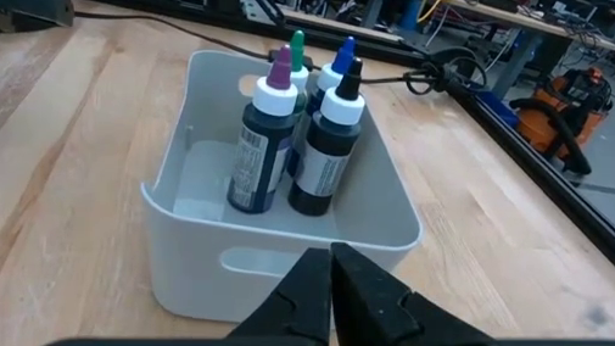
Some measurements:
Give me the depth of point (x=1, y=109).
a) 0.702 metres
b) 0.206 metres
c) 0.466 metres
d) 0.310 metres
d) 0.310 metres
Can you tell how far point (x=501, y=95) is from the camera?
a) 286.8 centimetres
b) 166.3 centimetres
a) 286.8 centimetres
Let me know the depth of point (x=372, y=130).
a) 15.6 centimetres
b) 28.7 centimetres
b) 28.7 centimetres
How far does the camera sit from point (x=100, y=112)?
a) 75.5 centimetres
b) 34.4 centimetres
b) 34.4 centimetres
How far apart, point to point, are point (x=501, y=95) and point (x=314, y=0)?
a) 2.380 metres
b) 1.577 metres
b) 1.577 metres
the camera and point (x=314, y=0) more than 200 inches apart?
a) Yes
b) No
b) No
